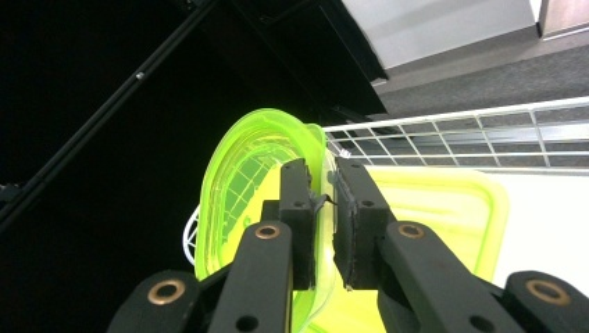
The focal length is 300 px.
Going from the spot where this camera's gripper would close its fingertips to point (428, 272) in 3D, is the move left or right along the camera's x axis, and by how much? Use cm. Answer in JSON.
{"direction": "right", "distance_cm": 1.7}

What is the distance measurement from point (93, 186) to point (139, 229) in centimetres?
21.7

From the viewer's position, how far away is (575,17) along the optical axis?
4.240 feet

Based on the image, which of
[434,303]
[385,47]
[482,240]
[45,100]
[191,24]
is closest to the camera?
[434,303]

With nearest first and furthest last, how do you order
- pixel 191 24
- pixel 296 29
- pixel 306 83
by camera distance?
pixel 191 24, pixel 296 29, pixel 306 83

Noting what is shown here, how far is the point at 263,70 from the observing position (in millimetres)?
1363

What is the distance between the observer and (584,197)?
0.523 ft

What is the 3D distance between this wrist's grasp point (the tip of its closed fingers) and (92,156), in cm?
109.2

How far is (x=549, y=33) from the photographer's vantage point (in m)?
1.37

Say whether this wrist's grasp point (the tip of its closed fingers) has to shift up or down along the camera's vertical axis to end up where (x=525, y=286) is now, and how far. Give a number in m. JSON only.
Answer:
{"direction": "down", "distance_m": 0.017}

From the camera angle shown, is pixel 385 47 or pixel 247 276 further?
pixel 385 47

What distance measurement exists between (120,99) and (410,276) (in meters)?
1.15

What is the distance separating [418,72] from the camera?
5.950 ft

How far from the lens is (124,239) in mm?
1059

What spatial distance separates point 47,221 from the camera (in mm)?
914

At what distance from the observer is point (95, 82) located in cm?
98.0

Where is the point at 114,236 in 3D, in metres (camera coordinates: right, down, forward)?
(-0.621, 0.244, 1.039)

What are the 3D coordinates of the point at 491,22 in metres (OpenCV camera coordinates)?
(0.951, -0.692, 1.445)

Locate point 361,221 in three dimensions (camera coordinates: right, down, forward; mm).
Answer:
(18, 15, 81)

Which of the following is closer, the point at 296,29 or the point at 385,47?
the point at 296,29

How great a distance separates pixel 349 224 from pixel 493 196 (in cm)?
9.7

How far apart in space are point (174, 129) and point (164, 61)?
24.8 cm

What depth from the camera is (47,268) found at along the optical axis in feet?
3.02

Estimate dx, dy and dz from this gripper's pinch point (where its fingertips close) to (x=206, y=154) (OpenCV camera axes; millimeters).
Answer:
(-368, -53, 1127)

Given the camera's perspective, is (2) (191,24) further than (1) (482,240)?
Yes

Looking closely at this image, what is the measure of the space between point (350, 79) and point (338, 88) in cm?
8.9

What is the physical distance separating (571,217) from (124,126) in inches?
45.20
